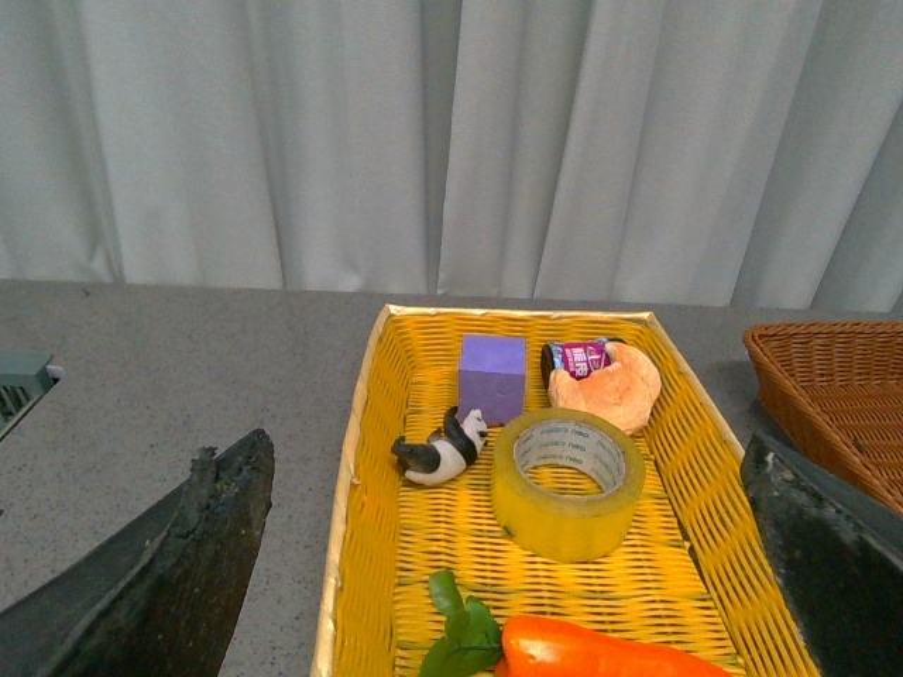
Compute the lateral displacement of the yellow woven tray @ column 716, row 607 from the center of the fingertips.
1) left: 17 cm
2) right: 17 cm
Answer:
2)
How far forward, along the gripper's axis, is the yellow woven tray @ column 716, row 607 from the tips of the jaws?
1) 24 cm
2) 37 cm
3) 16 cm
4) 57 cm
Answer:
3)
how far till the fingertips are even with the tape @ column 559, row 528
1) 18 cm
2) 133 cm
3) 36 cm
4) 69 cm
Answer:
1)
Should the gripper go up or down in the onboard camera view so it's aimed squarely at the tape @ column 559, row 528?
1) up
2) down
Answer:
2)
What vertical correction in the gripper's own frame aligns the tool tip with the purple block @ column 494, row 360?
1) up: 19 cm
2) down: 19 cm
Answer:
2)
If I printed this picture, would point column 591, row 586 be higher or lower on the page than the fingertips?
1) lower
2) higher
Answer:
1)
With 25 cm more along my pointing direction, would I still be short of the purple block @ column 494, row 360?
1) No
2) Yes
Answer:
2)
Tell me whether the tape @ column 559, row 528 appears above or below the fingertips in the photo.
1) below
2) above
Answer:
1)
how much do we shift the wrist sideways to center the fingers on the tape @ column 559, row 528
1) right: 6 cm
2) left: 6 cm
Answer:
1)
